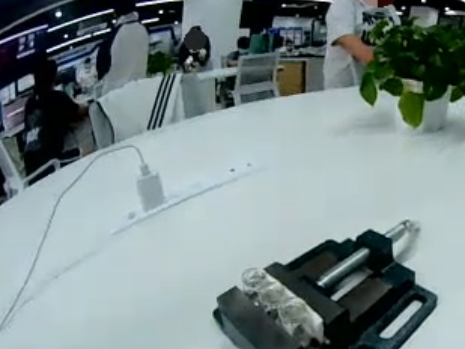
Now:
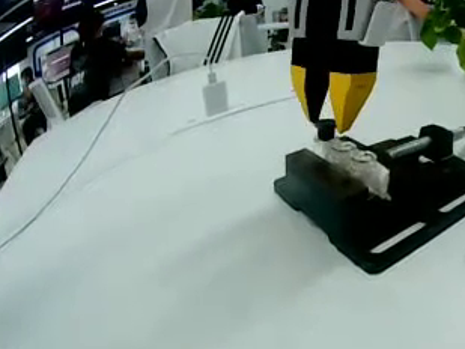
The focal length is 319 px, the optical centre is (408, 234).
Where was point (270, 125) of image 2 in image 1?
[209, 219]
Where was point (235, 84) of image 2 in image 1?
[175, 161]
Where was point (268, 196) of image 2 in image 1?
[210, 326]
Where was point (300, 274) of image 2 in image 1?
out of view
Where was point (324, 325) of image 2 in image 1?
out of view
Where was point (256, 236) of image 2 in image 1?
out of view
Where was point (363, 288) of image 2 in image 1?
out of view
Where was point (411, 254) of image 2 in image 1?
out of view
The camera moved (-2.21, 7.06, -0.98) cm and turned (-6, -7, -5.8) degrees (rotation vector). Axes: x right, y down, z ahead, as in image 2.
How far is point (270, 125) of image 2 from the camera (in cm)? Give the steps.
Match in image 1: (209, 219)
Lens distortion: too large to triangulate
Estimated depth ≈ 37.9 cm
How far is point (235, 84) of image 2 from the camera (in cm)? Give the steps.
Match in image 1: (175, 161)
Lens distortion: too large to triangulate
Estimated depth ≈ 55.2 cm
